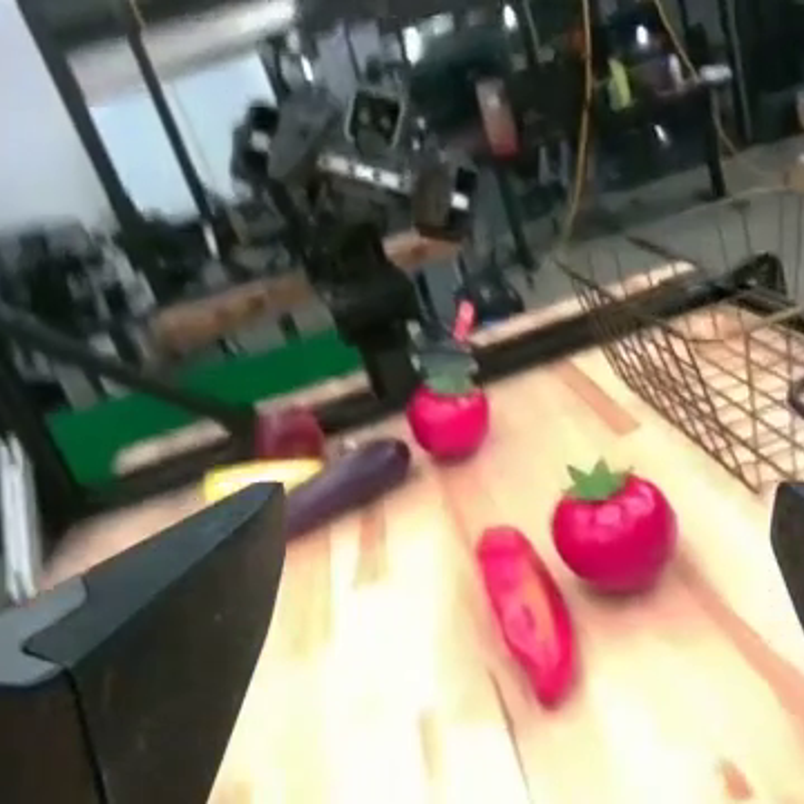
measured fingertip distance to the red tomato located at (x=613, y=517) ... 29.1 centimetres
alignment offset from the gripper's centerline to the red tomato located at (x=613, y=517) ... right: 6.1 centimetres, down: 14.2 centimetres
